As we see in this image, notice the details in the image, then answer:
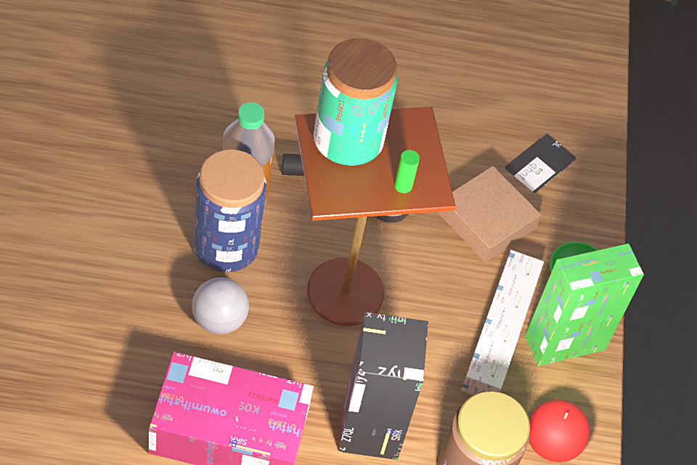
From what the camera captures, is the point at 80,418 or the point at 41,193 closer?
the point at 80,418

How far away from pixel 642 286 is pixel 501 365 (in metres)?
1.03

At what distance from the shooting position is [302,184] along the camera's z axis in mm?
2023

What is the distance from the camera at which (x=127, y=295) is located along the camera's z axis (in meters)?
1.91

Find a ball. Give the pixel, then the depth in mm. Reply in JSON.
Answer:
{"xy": [220, 306], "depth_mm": 1841}

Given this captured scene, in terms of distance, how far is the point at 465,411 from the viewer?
67.62 inches

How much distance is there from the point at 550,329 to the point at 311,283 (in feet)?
0.97

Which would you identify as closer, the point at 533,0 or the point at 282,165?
the point at 282,165

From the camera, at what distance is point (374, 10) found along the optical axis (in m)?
2.20

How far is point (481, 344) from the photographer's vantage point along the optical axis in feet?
6.18

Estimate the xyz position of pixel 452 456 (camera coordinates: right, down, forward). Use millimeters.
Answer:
(114, 245, 1742)

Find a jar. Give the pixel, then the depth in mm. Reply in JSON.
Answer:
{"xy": [229, 210], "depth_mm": 1826}

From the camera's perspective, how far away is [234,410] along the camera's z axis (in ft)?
5.79

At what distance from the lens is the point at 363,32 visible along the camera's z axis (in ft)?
7.13

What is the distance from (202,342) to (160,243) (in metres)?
0.15

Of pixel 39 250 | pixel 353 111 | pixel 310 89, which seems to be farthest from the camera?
pixel 310 89

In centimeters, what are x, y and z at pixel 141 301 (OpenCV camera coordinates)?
(-24.7, 8.2, 190.5)

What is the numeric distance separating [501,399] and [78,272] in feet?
1.78

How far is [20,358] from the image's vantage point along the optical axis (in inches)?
72.64
